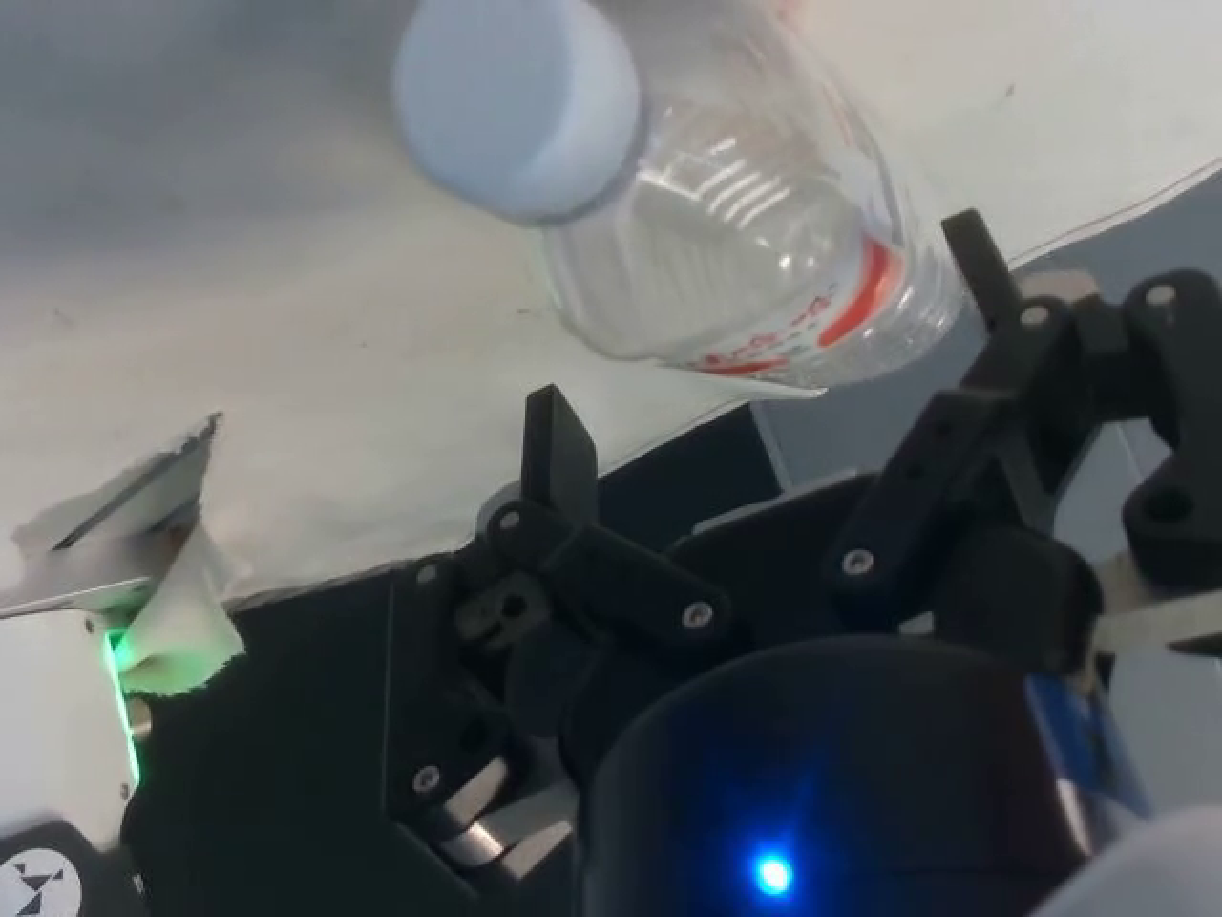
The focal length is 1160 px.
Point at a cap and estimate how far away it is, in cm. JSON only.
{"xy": [516, 90], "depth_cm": 15.3}
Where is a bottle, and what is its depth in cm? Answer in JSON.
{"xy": [732, 230], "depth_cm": 18.9}
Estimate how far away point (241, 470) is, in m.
0.451
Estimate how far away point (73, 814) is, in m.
0.486
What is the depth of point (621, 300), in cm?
19.5
